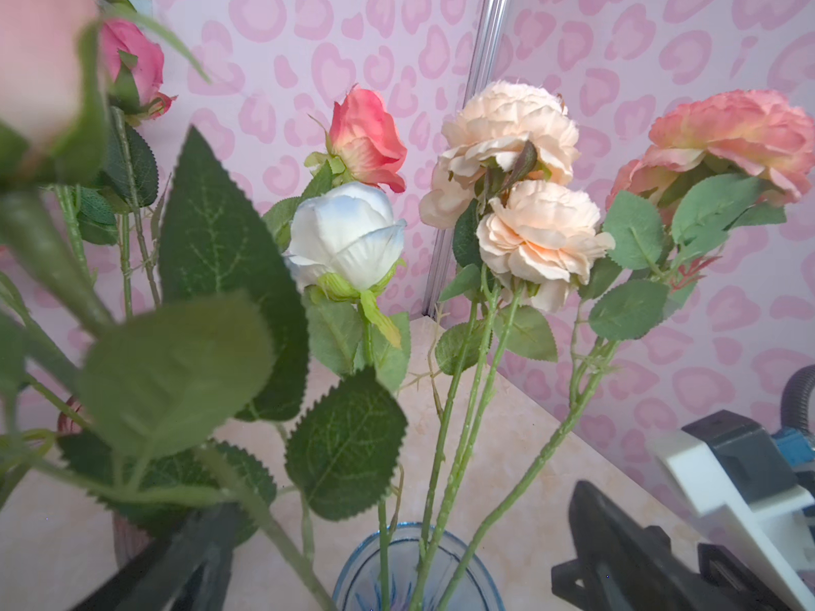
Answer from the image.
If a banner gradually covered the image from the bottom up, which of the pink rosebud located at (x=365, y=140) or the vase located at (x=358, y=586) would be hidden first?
The vase
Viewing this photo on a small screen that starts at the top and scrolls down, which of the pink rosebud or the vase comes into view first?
The pink rosebud
